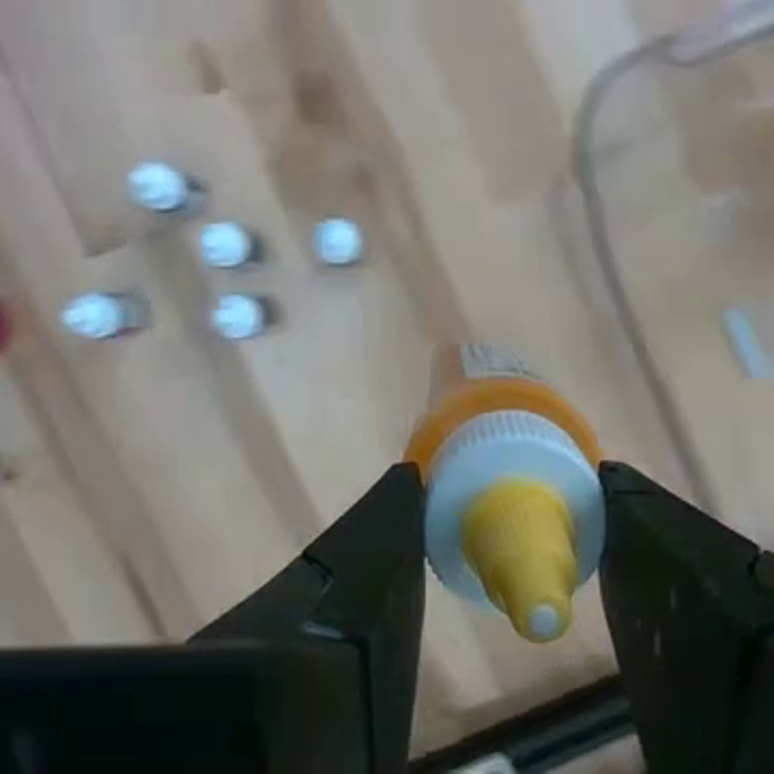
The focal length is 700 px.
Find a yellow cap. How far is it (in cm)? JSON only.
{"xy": [519, 527], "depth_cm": 8.8}
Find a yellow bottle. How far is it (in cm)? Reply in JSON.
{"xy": [506, 452], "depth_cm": 9.7}
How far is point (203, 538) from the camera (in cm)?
32.4
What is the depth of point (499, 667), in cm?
33.2
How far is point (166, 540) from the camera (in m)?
0.324
